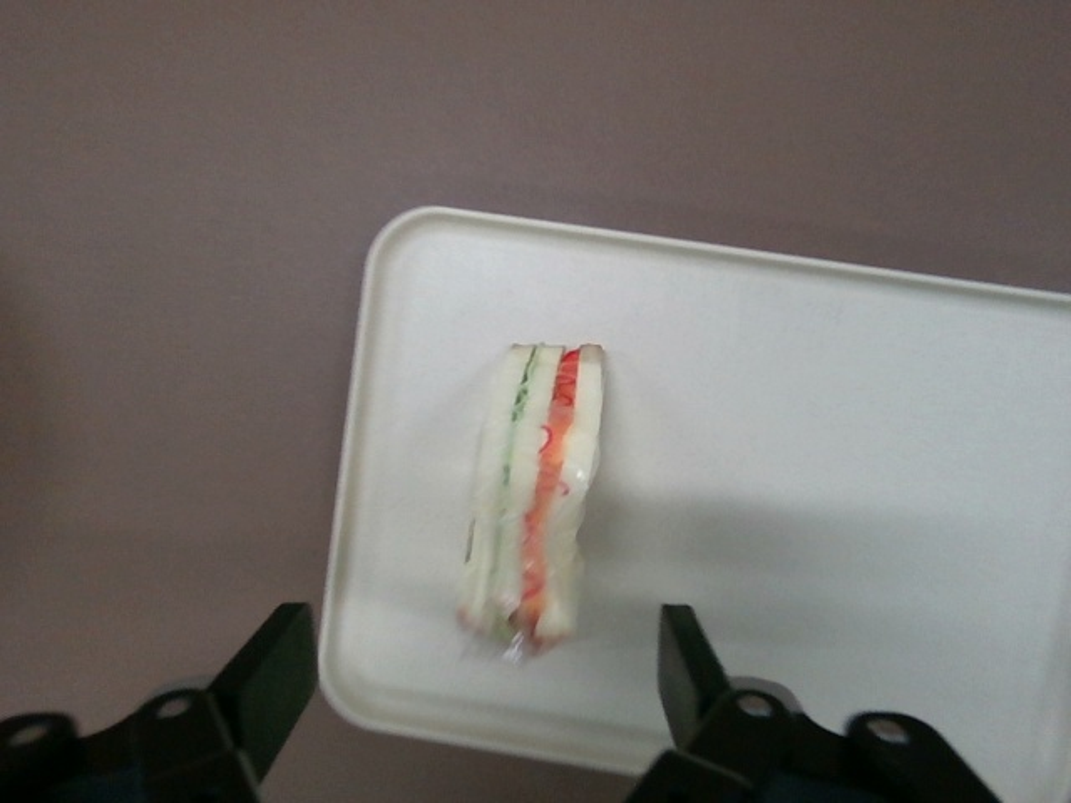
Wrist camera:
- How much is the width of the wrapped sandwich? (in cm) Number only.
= 5
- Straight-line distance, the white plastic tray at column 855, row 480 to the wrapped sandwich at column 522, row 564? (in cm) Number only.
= 18
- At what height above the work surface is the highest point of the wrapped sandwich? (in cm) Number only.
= 10
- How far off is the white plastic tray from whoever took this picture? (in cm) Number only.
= 32
